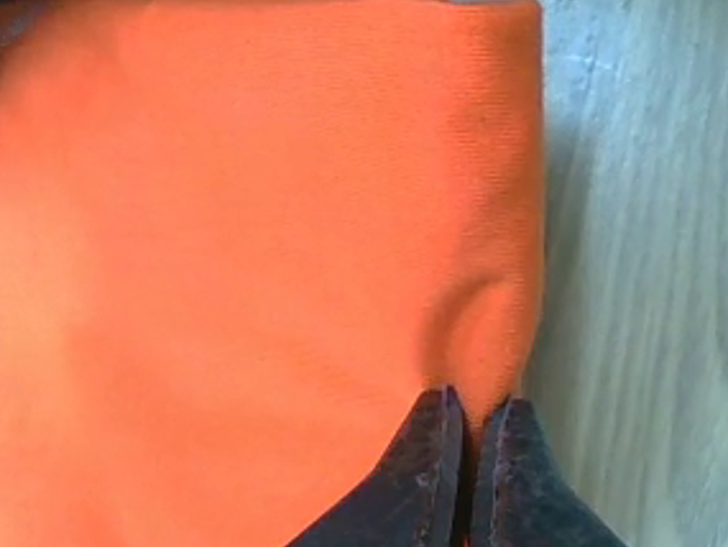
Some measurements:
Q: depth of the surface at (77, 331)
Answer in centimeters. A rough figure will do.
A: 20 centimeters
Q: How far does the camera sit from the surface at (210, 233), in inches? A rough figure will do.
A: 7 inches
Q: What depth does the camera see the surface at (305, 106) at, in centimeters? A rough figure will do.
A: 16 centimeters
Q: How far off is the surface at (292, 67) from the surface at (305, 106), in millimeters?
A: 6 millimeters
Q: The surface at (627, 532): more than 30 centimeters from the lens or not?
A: no
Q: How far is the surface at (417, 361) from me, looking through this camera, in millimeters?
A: 159 millimeters
